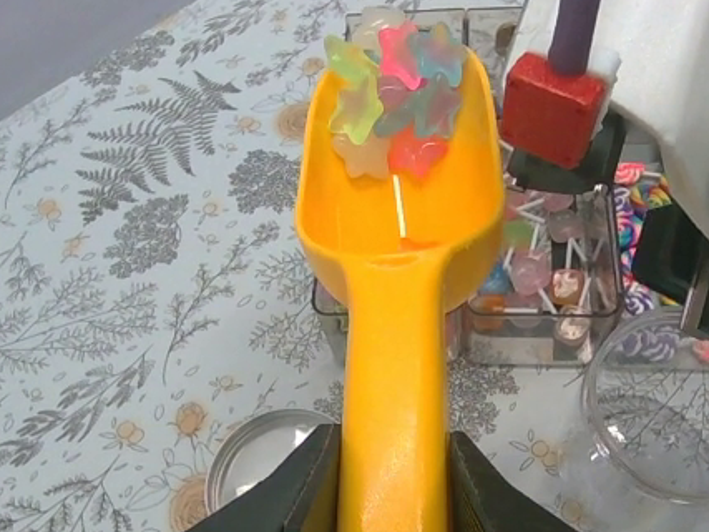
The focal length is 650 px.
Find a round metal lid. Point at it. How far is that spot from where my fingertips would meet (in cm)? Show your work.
Where the fingertips would meet: pixel (390, 442), depth ~ 14.9 cm
Round metal lid: pixel (261, 444), depth ~ 36.9 cm
Forward = object depth - fingertip depth = 36.9 - 14.9 = 22.0 cm
Right of the fingertips ~ -7.5 cm
Down from the fingertips ~ 2.8 cm
Distance = sqrt(forward**2 + right**2 + down**2) = sqrt(22.0**2 + (-7.5)**2 + 2.8**2) = 23.4 cm
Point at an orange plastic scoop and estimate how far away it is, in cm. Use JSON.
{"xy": [397, 283], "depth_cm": 15.2}
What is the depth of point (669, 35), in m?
0.14
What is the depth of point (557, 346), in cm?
36.6
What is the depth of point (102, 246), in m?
0.44
